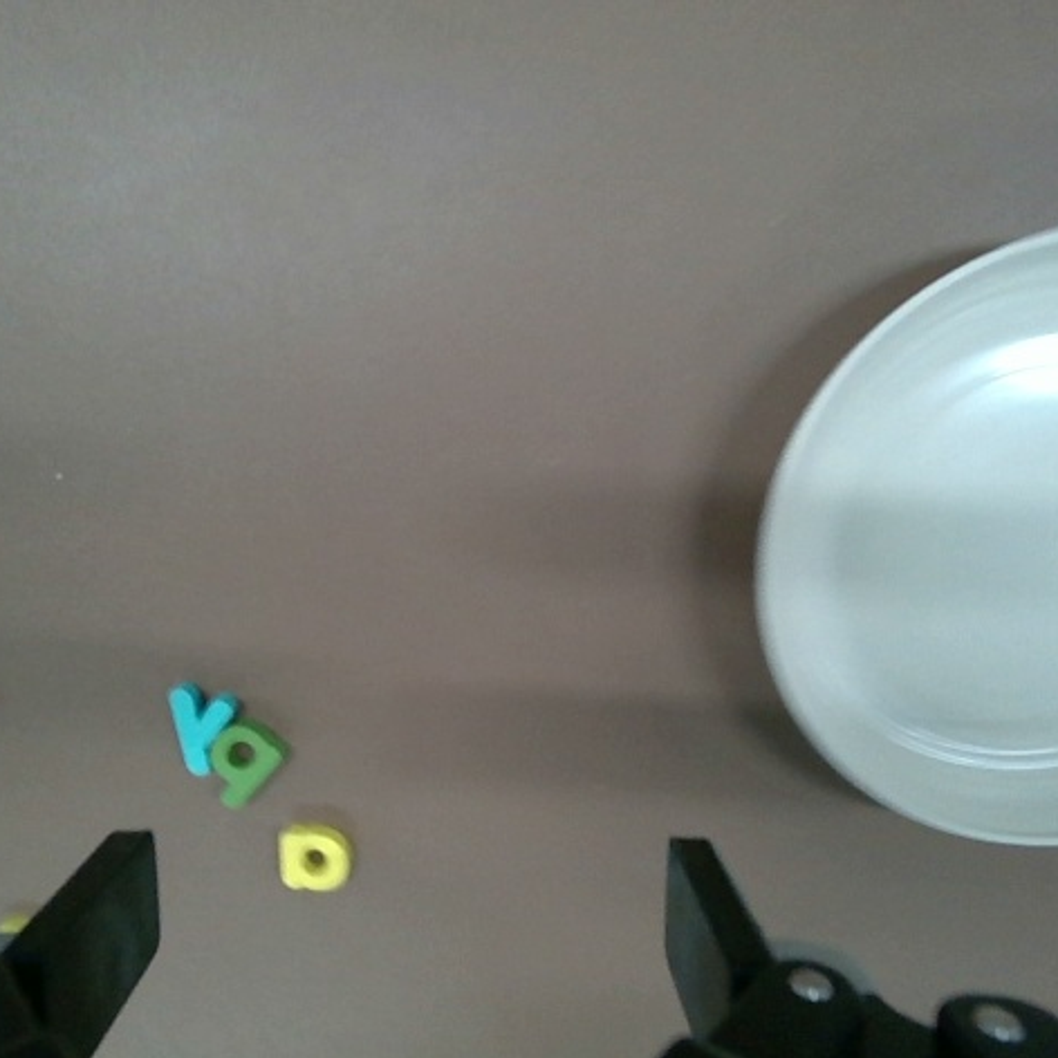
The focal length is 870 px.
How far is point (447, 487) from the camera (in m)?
0.301
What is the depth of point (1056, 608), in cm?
28.9
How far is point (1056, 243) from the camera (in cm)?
25.0
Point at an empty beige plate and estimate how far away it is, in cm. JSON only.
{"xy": [989, 586], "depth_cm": 28.9}
